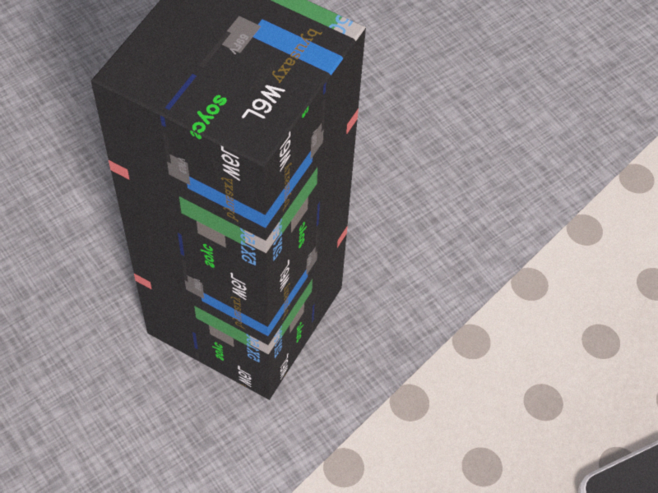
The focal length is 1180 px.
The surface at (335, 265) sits 56.7cm from the camera.
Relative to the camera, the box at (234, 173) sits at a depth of 41.2cm.
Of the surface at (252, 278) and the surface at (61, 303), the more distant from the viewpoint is the surface at (61, 303).
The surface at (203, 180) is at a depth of 42.8cm.
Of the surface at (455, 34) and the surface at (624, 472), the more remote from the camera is the surface at (455, 34).
